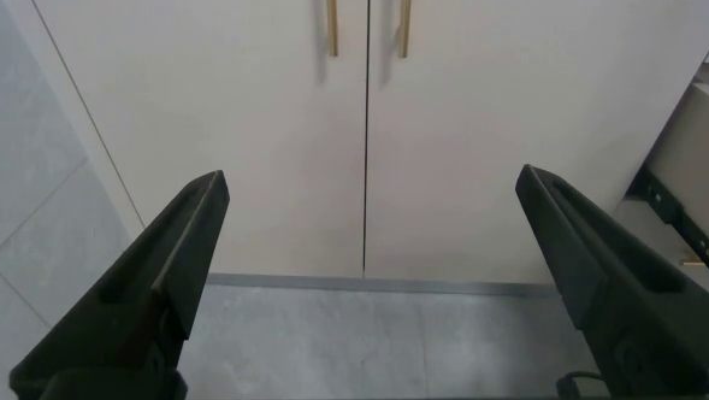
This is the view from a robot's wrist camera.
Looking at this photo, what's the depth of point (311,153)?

56.4 centimetres

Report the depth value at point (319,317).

82.9 centimetres

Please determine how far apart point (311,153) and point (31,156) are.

36.0 centimetres

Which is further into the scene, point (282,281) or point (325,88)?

Point (282,281)

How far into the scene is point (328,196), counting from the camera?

62.2 centimetres

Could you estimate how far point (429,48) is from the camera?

45.5 centimetres

